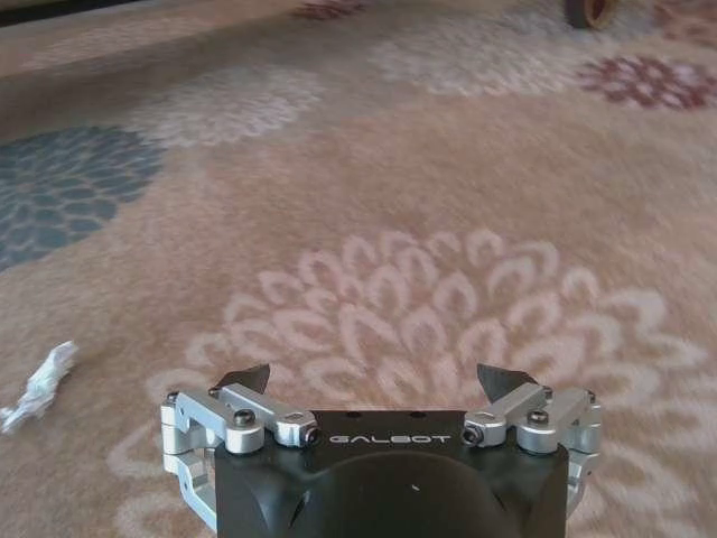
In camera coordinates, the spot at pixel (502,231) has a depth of 448 mm.
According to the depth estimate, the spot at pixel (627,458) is 278 mm from the camera.
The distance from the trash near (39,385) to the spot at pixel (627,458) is 430 mm.
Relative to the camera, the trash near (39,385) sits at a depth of 343 mm.
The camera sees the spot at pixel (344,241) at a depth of 460 mm.
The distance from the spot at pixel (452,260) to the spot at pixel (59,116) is 758 mm.
